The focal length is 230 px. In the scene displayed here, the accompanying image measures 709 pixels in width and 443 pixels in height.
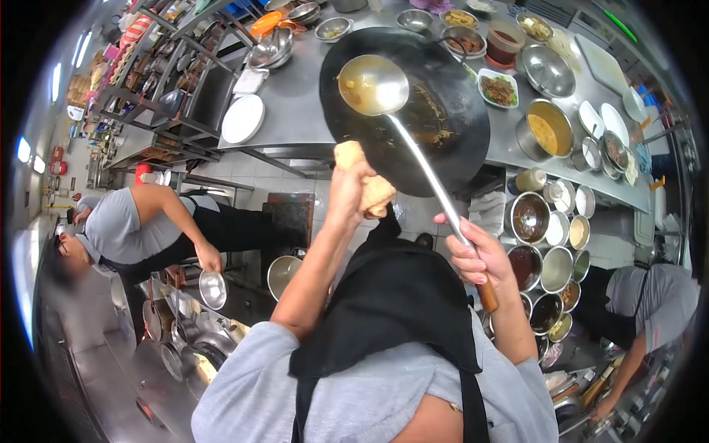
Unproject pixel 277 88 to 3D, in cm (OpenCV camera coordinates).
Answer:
(-36.1, -60.4, 81.4)

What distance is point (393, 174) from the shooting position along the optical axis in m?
0.49

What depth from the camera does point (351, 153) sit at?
1.232 feet

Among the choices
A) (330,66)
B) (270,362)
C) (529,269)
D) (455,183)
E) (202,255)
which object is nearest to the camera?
(270,362)

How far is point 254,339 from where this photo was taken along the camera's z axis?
0.27 meters

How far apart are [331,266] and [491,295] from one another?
10.65 inches

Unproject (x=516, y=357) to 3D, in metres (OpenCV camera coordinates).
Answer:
(0.286, 0.238, 0.289)

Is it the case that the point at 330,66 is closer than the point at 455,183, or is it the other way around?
the point at 330,66

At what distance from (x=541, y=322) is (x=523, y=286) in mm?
175

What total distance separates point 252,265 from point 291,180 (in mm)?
857

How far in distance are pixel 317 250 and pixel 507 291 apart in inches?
12.80

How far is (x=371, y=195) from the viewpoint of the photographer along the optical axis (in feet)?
1.18

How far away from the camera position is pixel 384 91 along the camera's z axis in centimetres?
40.3

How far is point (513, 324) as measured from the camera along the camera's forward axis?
0.31 metres

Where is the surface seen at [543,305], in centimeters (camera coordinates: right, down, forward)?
(64.3, 27.7, 56.5)

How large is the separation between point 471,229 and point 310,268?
26.3cm

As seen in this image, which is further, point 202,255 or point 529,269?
point 202,255

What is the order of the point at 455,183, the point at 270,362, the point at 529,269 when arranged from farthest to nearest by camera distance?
the point at 529,269 → the point at 455,183 → the point at 270,362

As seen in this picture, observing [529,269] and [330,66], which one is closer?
[330,66]

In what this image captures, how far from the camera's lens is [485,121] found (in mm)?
511

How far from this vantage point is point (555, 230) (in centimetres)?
56.5

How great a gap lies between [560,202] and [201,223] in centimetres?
270.6

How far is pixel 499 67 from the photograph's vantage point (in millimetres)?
578
